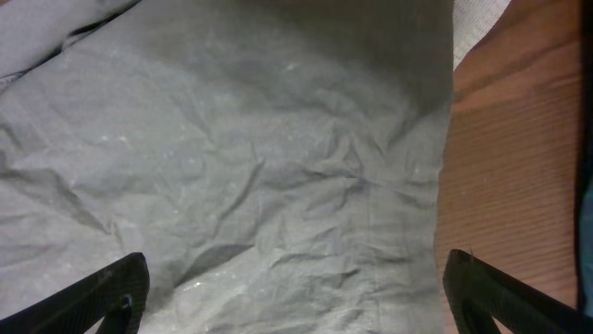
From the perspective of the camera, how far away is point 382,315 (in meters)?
0.237

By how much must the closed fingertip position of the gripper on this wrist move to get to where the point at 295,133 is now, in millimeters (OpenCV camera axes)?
(1, -57, 107)

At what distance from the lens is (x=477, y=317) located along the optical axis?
83 mm

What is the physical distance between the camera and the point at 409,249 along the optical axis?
22.1 cm

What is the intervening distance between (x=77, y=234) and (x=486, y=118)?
1.006 feet

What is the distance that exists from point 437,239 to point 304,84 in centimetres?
14.7

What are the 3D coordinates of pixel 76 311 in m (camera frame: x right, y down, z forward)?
(-0.048, 0.032, 0.065)

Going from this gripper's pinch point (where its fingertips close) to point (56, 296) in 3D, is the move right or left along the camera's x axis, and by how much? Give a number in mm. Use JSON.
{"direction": "left", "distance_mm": 53}

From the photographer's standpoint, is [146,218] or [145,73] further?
[146,218]

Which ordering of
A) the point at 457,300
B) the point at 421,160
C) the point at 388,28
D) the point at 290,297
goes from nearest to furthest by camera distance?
the point at 457,300, the point at 388,28, the point at 421,160, the point at 290,297

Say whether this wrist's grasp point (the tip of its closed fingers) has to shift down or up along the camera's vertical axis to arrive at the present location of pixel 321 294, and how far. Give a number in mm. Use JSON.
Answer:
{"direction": "down", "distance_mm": 66}

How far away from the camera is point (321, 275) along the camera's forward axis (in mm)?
230

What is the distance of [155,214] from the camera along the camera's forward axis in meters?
0.222

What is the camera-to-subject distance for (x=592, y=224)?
0.207 metres

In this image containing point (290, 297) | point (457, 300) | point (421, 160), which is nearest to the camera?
point (457, 300)

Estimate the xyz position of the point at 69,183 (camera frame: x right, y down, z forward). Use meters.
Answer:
(-0.165, 0.013, 0.219)

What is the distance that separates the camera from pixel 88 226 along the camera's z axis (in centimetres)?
22.7

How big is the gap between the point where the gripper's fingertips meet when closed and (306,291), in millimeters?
153

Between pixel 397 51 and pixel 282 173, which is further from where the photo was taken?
pixel 282 173

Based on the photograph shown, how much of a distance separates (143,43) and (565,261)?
0.333 meters

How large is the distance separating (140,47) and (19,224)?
16.9cm

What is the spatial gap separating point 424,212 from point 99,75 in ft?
0.792

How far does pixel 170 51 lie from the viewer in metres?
0.192

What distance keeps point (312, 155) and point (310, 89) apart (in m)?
0.044

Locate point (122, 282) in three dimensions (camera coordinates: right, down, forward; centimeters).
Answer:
(-4.7, 3.2, 8.2)

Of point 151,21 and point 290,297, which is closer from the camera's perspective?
point 151,21

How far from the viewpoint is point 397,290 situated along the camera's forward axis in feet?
0.757
